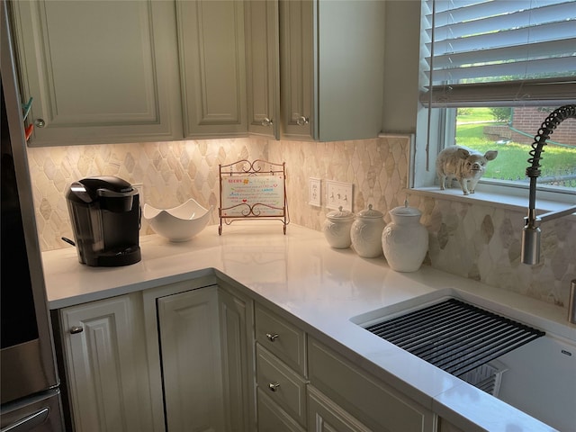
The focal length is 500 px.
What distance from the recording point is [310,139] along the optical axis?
1702 millimetres

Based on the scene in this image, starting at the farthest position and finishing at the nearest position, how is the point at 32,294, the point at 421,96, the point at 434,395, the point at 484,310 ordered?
the point at 421,96, the point at 484,310, the point at 32,294, the point at 434,395

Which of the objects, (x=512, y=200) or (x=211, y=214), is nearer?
(x=512, y=200)

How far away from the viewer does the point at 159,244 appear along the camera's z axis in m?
2.05

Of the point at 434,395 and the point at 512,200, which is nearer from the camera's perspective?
the point at 434,395

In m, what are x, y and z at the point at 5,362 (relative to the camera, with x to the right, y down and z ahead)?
(-0.67, 0.35, 1.19)

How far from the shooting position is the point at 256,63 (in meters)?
1.92

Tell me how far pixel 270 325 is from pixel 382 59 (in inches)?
39.7

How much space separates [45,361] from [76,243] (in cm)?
62

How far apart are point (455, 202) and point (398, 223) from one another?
19 centimetres

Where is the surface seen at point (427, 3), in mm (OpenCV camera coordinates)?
(452, -688, 1611)

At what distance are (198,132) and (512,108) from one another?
1.13 metres

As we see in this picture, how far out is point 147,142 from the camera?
6.79 ft

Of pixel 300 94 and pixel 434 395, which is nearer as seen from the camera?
pixel 434 395

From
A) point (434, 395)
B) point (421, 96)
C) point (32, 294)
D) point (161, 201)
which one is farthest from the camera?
point (161, 201)

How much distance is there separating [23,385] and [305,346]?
0.71 meters

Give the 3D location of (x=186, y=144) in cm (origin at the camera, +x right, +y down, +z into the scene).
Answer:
(-45, -32, 223)

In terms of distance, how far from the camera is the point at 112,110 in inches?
70.4

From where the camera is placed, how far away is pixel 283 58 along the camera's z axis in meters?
1.78

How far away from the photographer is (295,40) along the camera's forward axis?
5.57 ft

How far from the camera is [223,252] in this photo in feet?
6.31

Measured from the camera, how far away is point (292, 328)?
1.37 m

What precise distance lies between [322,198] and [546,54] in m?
1.04
